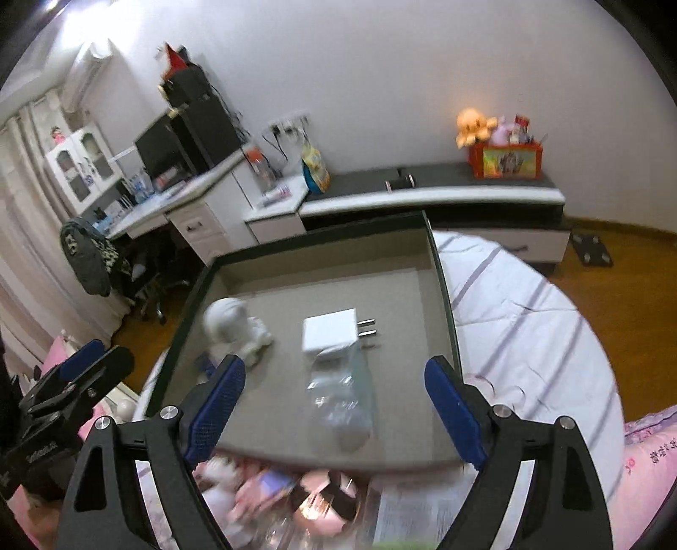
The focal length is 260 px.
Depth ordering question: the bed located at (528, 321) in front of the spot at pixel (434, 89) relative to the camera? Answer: yes
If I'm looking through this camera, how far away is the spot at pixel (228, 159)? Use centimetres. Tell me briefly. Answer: Depth: 111.5 cm.
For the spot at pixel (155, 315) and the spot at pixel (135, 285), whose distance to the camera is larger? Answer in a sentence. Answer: The spot at pixel (155, 315) is more distant.
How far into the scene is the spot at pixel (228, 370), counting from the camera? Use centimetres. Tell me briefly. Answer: About 9.7 cm.
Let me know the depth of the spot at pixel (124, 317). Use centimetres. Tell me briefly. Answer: Roughly 195.3 cm.
